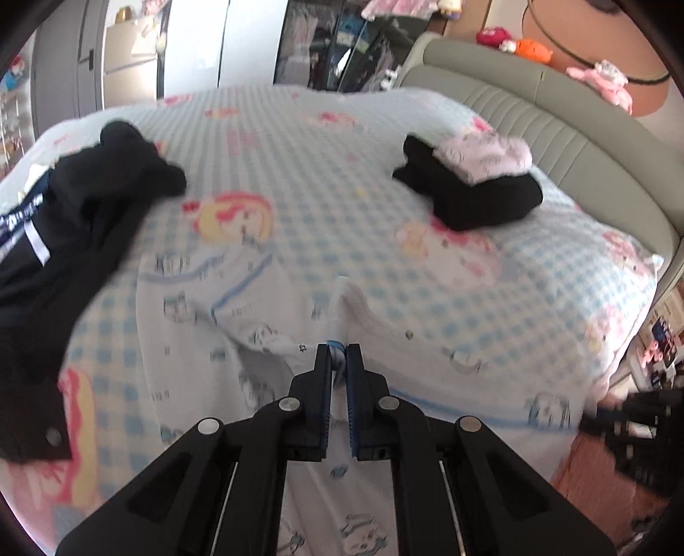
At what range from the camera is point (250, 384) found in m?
0.17

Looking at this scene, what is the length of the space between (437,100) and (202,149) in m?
0.83

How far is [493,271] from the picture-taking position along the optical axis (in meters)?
0.34

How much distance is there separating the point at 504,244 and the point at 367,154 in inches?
13.97

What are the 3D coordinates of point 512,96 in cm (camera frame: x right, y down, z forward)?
(69.3, -73.0, 65.4)

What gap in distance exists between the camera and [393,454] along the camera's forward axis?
0.06 metres

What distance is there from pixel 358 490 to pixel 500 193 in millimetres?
489

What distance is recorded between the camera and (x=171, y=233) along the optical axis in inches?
10.76

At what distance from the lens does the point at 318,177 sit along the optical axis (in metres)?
0.42

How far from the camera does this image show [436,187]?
412mm

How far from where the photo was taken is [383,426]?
0.235 ft

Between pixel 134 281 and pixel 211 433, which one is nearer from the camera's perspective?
pixel 211 433

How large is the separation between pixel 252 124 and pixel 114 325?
0.62 meters

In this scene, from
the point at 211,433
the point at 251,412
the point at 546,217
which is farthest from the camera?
the point at 546,217

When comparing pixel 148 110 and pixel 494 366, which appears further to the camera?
pixel 148 110

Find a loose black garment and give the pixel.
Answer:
[64,222]

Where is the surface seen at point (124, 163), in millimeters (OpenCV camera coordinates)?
(-300, -171, 255)

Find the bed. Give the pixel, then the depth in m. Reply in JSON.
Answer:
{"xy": [342, 140], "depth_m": 0.585}

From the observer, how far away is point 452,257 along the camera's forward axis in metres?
0.34
